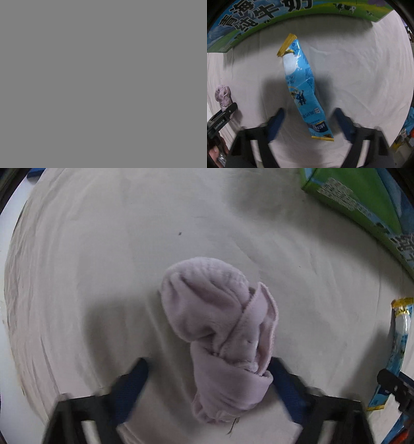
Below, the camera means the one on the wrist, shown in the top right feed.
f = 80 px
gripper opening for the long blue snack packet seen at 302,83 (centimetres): 3
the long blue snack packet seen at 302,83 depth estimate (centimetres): 8
